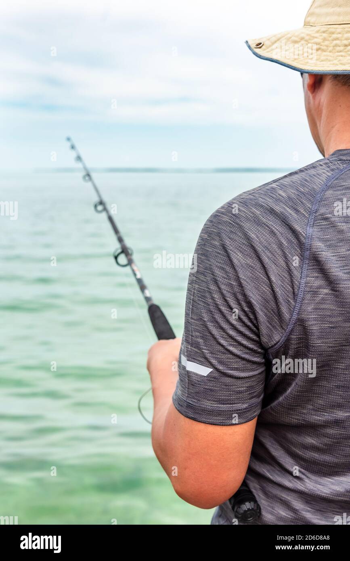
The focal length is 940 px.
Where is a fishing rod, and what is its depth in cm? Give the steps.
Location: (161, 330)
Edges: (69, 136), (251, 520)
Size in the image = sqrt((251 - 69)**2 + (520 - 136)**2) = 425 px
Actual size ~ 85.4 cm
Depth = focal length * actual size / size in the image = 940 * 85.4 / 425 = 188.9 cm
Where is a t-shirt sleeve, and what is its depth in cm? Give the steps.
Location: (221, 329)
Edges: (218, 423), (227, 207)
Size in the image = sqrt((227 - 218)**2 + (423 - 207)**2) = 216 px
Actual size ~ 25.9 cm
Depth = focal length * actual size / size in the image = 940 * 25.9 / 216 = 112.7 cm
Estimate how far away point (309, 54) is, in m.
1.205
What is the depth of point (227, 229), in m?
1.110
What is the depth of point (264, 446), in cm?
122.3
